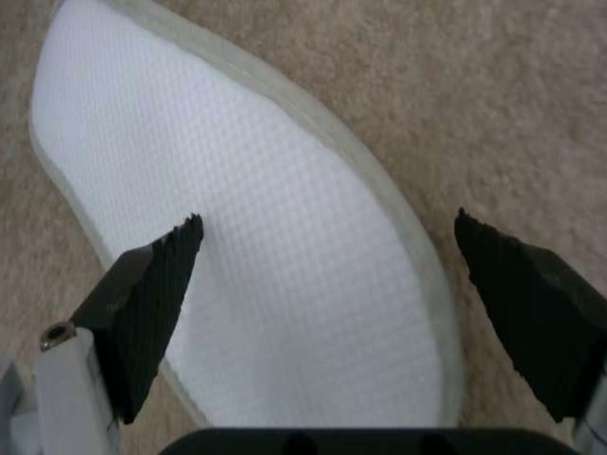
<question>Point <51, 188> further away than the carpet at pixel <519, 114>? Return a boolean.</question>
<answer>true</answer>
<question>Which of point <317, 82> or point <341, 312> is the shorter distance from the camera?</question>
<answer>point <341, 312></answer>
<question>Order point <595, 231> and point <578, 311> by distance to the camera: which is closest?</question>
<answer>point <578, 311></answer>
